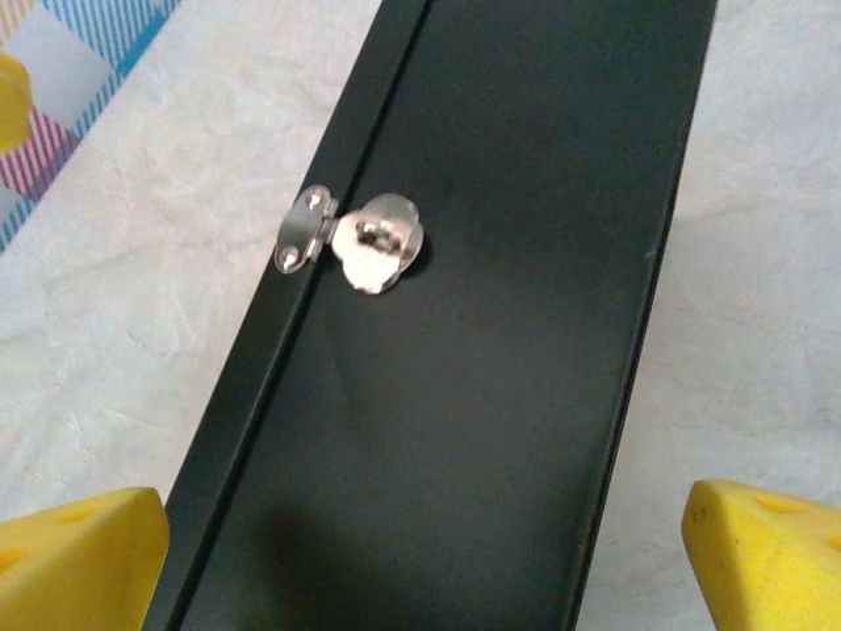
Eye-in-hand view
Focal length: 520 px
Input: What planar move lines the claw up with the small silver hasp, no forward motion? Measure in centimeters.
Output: left: 1.0, up: 3.7
